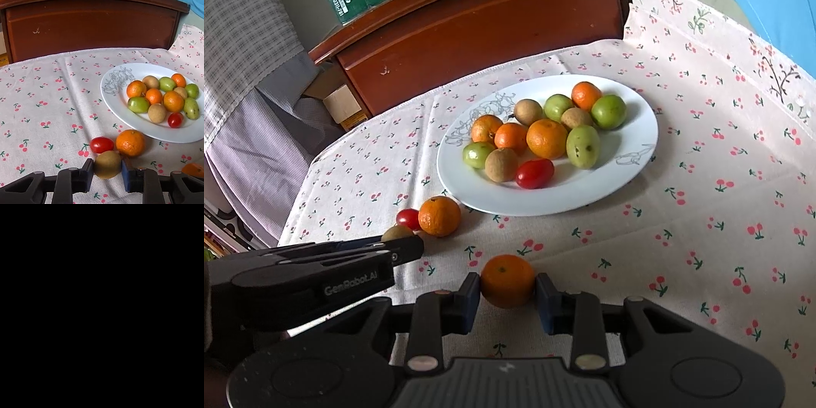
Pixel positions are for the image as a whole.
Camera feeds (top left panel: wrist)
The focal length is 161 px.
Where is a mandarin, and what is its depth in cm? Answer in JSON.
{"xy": [130, 143], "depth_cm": 17.6}
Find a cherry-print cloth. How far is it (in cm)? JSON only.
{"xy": [11, 108], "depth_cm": 22.2}
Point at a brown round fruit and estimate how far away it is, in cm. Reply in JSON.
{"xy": [108, 164], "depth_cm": 14.6}
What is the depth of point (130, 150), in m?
0.17
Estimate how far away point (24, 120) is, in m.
0.21
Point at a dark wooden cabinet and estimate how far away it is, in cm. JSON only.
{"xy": [87, 24], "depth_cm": 30.9}
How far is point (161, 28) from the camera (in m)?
0.38
